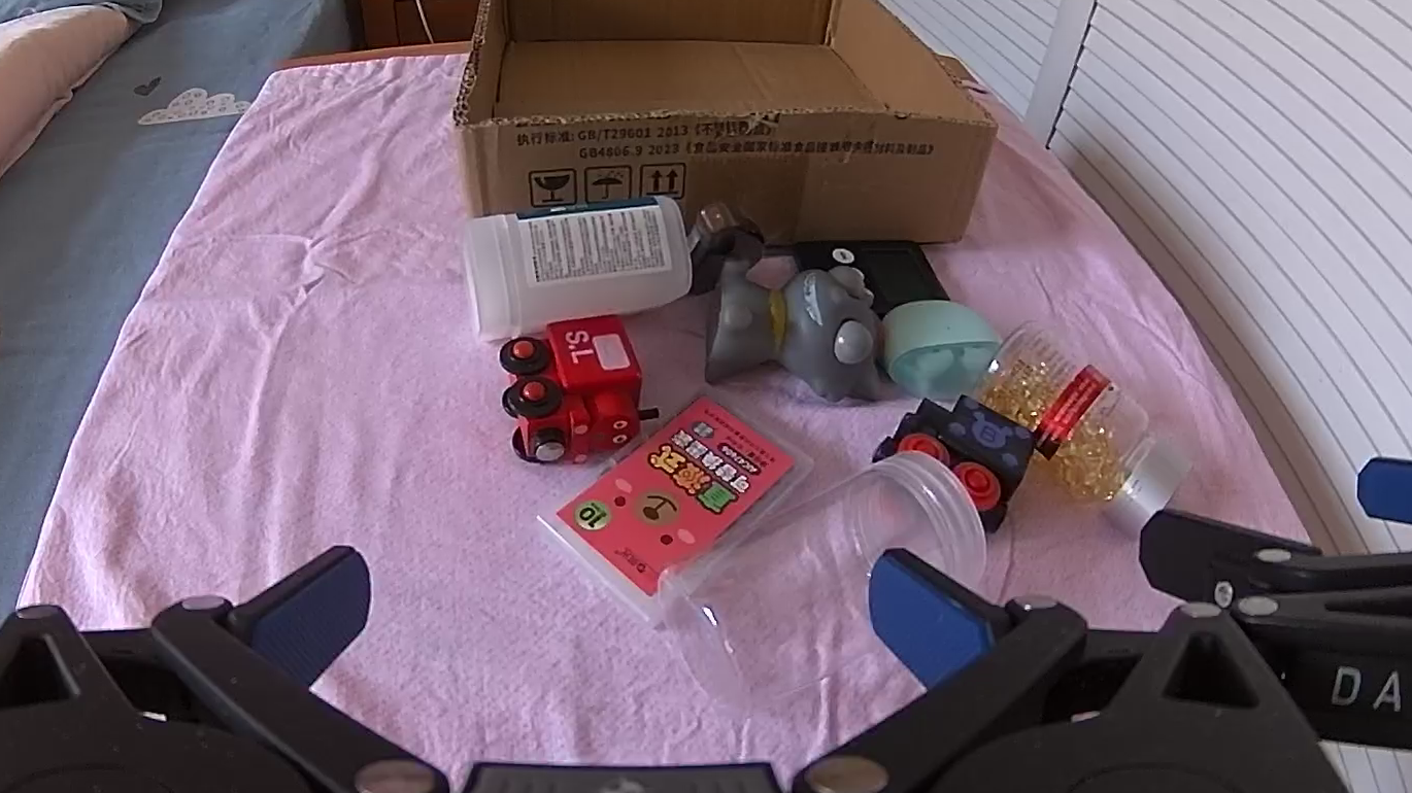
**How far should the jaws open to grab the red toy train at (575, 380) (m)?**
0.051 m

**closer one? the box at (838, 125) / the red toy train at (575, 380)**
the red toy train

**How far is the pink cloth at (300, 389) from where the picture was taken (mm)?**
303 mm

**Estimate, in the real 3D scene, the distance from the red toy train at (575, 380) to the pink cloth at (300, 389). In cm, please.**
12.2 cm

